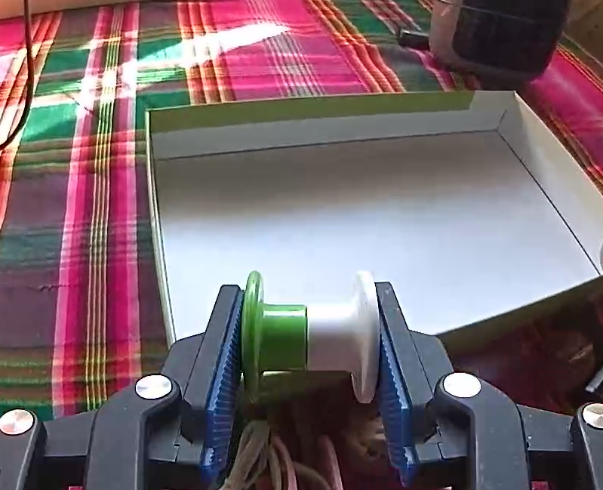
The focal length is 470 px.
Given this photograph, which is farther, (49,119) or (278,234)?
(49,119)

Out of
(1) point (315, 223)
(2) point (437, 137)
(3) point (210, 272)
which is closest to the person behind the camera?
(3) point (210, 272)

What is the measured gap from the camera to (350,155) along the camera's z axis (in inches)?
10.62

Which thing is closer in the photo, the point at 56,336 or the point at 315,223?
the point at 56,336

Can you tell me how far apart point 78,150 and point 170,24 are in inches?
6.67

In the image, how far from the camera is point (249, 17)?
369 millimetres

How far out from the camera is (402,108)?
0.872 ft

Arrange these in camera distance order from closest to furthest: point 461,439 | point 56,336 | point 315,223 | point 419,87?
point 461,439
point 56,336
point 315,223
point 419,87

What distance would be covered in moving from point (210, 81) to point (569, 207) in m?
0.253

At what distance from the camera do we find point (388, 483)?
0.537 ft

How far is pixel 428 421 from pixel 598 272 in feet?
0.733

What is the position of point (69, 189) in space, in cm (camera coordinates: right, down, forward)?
(-12.5, -2.7, 22.9)

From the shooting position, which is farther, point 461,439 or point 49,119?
point 49,119

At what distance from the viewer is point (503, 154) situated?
293 mm

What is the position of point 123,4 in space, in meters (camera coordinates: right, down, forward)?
(-0.168, -0.218, 0.368)

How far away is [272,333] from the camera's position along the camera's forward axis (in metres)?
0.106

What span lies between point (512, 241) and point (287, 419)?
0.522 feet

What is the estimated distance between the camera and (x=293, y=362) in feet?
0.350

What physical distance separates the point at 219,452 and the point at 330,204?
7.07 inches

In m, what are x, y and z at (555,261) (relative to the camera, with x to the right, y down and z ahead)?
(0.146, 0.014, 0.241)

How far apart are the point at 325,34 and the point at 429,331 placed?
0.277m

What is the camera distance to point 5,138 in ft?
0.793

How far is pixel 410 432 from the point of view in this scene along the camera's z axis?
0.074 metres
